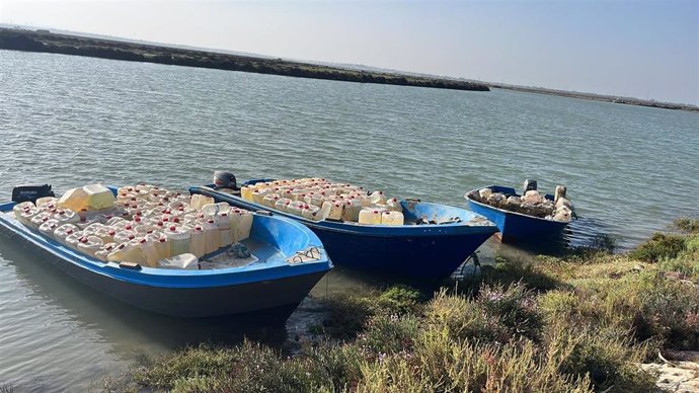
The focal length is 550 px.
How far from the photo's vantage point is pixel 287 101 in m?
47.5

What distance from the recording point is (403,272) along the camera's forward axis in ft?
36.2

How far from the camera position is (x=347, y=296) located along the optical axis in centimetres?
998

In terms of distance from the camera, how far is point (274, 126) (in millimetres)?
32219

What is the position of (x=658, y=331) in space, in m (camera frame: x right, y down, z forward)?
(4.15, 1.81, 7.36)

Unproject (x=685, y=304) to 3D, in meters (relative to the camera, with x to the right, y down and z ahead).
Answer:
(4.81, 1.54, 7.86)

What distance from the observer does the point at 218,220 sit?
9.80m

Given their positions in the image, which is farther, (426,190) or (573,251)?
(426,190)

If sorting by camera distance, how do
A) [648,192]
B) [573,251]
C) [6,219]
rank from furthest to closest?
[648,192] → [573,251] → [6,219]

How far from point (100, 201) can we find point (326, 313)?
4.97 m

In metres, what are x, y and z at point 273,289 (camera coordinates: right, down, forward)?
(-1.13, 1.36, 8.09)

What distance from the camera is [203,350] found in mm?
7574

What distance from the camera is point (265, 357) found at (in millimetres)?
6375

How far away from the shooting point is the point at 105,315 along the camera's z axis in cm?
889

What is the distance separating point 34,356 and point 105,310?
1.43 meters

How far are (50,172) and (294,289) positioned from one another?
12.5 metres

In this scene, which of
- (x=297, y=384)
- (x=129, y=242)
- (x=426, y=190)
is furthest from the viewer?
(x=426, y=190)

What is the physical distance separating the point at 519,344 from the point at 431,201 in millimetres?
12396

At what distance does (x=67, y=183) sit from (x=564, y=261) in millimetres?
14086

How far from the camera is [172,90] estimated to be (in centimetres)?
4541

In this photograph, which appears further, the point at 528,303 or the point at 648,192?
the point at 648,192

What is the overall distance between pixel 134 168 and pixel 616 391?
17.2 meters

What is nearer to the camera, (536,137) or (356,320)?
(356,320)
